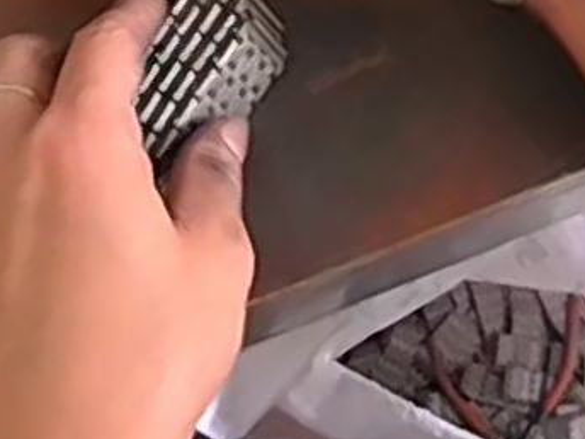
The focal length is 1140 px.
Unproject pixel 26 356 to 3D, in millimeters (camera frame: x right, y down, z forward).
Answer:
(-53, 27, 237)

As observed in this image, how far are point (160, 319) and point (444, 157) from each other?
4.37 inches

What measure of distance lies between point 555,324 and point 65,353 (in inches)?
24.41

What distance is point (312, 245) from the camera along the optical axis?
1.041 feet

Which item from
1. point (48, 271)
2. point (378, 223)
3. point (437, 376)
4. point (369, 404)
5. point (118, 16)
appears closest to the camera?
point (48, 271)

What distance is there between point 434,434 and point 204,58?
30.1 centimetres

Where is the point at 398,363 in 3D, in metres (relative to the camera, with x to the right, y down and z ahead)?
(0.075, 0.102, 0.810)

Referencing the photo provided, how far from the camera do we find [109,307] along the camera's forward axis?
0.794 feet

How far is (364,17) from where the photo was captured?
0.330 metres

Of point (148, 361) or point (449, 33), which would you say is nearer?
point (148, 361)

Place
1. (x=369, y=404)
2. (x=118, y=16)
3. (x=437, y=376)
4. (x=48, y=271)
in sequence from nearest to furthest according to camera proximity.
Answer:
1. (x=48, y=271)
2. (x=118, y=16)
3. (x=369, y=404)
4. (x=437, y=376)

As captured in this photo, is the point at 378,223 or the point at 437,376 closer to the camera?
the point at 378,223

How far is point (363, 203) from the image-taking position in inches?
12.63

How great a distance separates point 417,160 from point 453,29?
4.0 cm

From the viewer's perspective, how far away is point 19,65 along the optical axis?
0.282 m

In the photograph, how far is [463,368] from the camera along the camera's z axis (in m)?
0.801

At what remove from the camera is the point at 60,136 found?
249mm

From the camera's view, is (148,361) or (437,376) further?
(437,376)

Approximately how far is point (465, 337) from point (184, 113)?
53.2 centimetres

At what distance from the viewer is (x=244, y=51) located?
0.314 meters

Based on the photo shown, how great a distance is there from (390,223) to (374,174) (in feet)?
0.049

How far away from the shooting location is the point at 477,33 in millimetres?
327

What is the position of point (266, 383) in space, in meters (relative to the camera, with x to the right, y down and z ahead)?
(-0.015, 0.094, 0.666)
